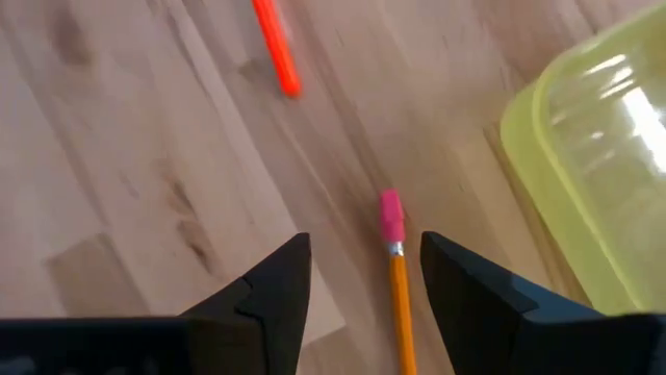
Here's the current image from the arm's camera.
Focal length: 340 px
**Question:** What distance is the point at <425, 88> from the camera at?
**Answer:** 16.8 cm, roughly.

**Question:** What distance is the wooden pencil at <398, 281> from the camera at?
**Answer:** 16.6 cm, roughly.

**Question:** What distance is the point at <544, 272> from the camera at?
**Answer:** 16.5 cm, roughly.

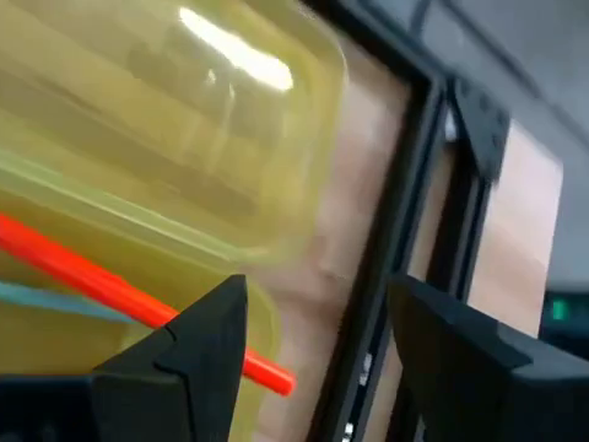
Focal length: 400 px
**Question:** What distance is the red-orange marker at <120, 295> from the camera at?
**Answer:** 15.7 cm, roughly.

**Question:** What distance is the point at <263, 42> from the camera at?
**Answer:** 22.6 cm, roughly.

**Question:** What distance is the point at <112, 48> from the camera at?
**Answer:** 18.4 cm, roughly.

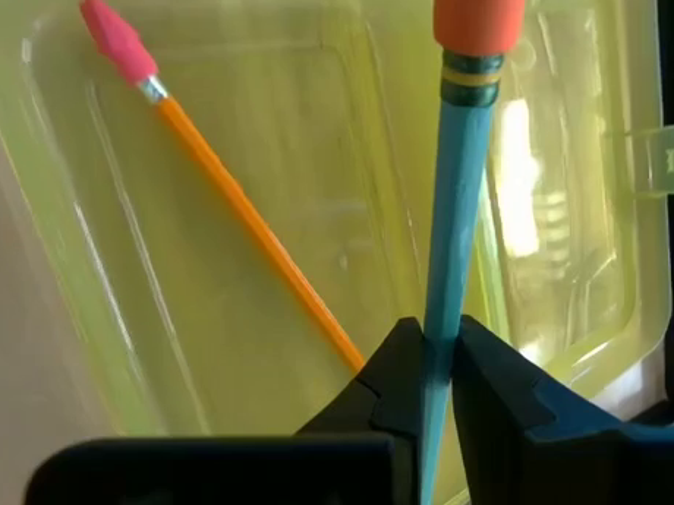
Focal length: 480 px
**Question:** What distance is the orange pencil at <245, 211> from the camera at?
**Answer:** 18.1 cm, roughly.

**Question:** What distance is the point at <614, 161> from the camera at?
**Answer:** 25.6 cm, roughly.

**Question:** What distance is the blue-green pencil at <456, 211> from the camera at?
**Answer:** 7.8 cm, roughly.

